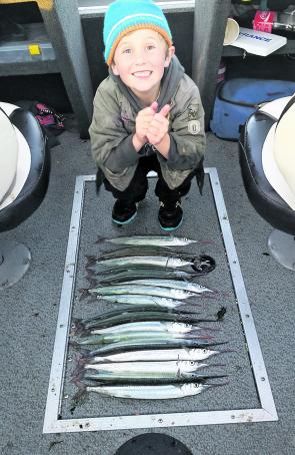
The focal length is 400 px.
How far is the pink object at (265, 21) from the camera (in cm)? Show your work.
Edge pixels: (252, 20), (274, 20)
True size ≈ 15.0 cm
Size in the image = 274 - 252 = 22 px
Depth = focal length × true size / size in the image = 400 × 15.0 / 22 = 272.7 cm
